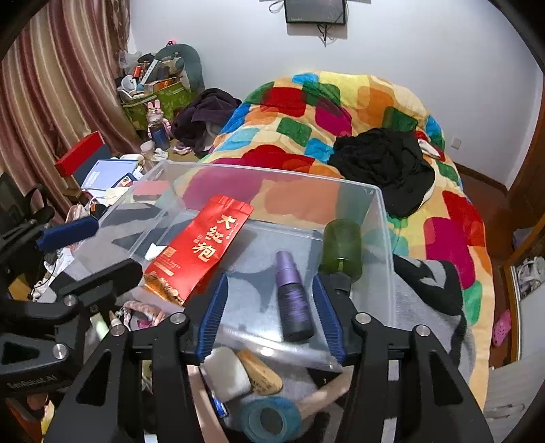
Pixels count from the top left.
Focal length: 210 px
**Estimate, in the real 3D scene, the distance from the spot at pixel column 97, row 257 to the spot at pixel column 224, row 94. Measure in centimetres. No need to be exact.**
96 cm.

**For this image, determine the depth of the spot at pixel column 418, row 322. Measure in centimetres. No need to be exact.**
15 cm.

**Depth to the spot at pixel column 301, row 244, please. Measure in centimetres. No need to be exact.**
23 cm.

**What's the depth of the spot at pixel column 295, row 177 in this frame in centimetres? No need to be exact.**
20 cm.

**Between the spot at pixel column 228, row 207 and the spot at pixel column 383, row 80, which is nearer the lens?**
The spot at pixel column 228, row 207.

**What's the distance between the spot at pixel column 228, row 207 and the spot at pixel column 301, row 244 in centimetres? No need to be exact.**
9 cm.

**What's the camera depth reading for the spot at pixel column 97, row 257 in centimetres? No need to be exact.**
16 cm.

